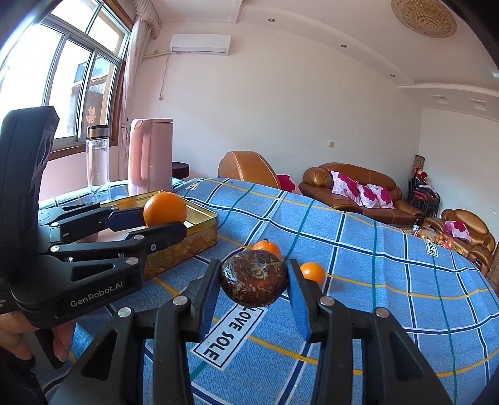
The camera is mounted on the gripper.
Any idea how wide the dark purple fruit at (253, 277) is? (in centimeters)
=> 3.8 cm.
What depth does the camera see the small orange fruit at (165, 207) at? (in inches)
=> 5.7 in.
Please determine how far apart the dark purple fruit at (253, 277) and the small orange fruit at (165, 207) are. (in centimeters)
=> 9.3 cm.
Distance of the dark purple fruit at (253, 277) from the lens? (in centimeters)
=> 10.0 cm.
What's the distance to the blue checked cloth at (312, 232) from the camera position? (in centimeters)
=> 35.6 cm.
